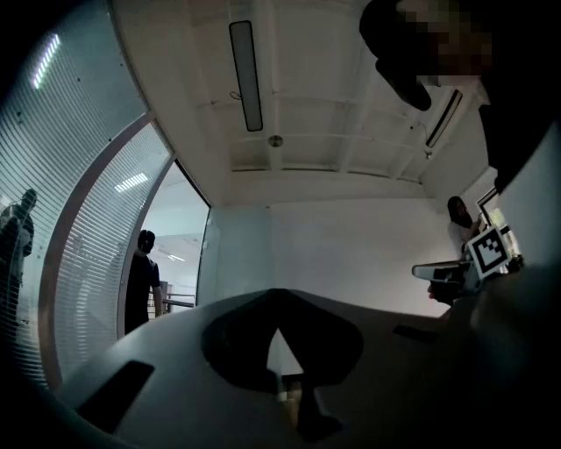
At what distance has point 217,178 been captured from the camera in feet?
6.577

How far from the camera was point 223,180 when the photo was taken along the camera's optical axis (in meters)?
2.261

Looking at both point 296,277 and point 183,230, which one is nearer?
point 296,277

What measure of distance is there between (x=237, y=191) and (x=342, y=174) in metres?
2.306

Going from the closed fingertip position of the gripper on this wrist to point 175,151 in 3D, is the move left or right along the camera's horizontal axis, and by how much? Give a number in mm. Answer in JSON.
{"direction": "left", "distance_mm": 1039}

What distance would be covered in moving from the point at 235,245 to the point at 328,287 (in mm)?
1301

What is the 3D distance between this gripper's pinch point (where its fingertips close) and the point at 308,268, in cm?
167.5

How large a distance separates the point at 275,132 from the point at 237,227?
1.732 metres

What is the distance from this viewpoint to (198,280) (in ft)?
4.514

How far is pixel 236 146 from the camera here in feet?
7.672

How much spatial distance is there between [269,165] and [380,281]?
3015mm

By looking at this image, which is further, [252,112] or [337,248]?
[337,248]

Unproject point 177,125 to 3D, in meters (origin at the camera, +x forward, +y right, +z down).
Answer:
(0.952, -1.047, -1.018)

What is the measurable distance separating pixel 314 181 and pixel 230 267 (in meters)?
2.229

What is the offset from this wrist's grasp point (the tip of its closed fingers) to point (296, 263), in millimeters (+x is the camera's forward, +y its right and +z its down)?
(1583, 208, 448)

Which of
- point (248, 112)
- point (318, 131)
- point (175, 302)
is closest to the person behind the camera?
point (248, 112)

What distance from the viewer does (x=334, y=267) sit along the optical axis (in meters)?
1.665

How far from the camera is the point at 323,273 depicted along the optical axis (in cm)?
163.3

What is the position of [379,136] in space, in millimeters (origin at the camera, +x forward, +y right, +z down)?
(1950, 1945, -1757)

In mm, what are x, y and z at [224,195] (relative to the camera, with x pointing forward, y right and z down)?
(2278, -1010, -554)

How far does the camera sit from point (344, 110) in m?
1.705

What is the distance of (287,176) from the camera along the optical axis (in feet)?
8.775

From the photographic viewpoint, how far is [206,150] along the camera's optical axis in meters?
1.602

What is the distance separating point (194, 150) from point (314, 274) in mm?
2164

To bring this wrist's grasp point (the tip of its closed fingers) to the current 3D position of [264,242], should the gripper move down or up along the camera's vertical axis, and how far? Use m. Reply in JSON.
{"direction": "down", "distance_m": 0.162}

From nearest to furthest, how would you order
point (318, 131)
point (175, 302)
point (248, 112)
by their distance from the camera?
1. point (248, 112)
2. point (175, 302)
3. point (318, 131)

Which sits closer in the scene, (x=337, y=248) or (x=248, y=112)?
(x=248, y=112)
